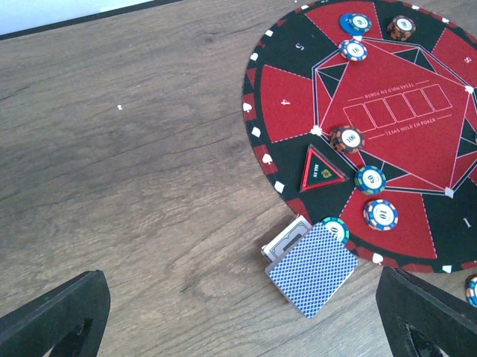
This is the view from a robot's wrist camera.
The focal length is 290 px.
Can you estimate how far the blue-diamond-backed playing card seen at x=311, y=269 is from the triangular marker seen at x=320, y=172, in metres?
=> About 0.135 metres
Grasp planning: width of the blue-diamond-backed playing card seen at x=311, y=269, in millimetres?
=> About 85 millimetres
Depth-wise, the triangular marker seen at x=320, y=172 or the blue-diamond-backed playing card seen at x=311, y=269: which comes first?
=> The blue-diamond-backed playing card
